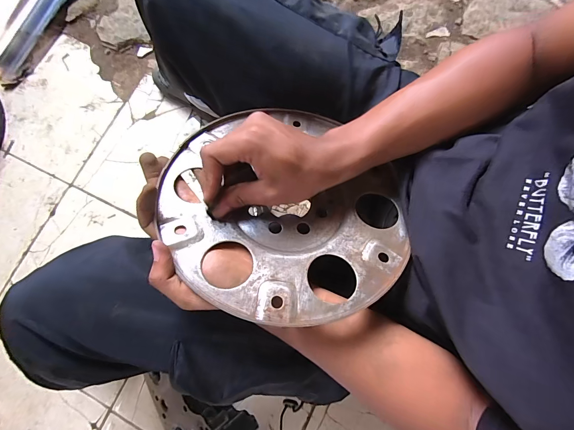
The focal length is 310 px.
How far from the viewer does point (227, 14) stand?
0.350 meters

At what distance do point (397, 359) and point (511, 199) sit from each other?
7.02 inches

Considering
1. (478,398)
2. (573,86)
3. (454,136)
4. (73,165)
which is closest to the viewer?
(573,86)

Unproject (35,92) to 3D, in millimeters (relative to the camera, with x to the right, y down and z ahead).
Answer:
(-734, -359, 919)

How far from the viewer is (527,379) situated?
0.754 ft

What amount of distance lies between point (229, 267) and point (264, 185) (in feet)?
0.272

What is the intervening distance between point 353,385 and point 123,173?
0.794m

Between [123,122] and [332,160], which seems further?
[123,122]

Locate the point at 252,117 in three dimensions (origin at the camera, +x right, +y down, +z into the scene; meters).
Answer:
(-0.032, -0.092, 0.295)

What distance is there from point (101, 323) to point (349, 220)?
26.3cm

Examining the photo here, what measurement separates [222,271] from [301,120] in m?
0.228

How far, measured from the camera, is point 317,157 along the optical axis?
11.54 inches

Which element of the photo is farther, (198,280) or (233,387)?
(233,387)

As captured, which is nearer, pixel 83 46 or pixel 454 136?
pixel 454 136

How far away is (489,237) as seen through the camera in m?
0.280

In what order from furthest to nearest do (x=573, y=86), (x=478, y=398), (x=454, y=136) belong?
(x=454, y=136) > (x=478, y=398) > (x=573, y=86)

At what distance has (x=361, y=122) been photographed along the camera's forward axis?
12.65 inches

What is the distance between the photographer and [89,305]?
29.5cm

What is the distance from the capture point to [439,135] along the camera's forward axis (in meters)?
0.336

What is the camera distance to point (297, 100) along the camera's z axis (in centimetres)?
40.1

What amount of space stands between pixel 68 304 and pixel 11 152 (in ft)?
2.793

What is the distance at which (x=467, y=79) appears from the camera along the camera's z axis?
1.022ft

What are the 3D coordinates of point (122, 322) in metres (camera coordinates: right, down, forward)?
(-0.157, 0.102, 0.300)
